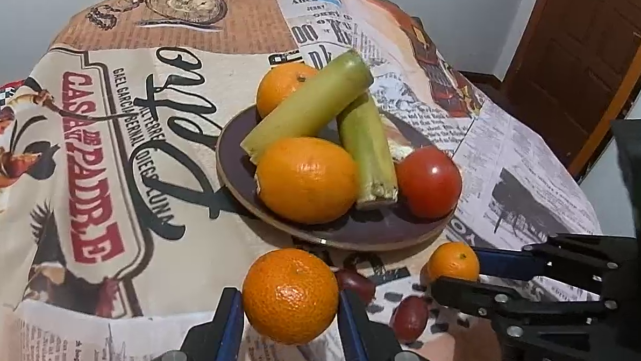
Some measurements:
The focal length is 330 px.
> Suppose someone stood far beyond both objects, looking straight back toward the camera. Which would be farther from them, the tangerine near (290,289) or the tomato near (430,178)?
The tangerine
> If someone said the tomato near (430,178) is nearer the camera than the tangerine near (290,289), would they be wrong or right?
Wrong
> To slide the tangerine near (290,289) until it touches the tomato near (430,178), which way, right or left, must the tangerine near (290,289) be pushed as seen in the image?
Right
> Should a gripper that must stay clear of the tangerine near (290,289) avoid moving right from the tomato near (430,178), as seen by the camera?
No
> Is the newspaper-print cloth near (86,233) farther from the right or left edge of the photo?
Right
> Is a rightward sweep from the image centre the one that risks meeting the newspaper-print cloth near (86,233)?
No
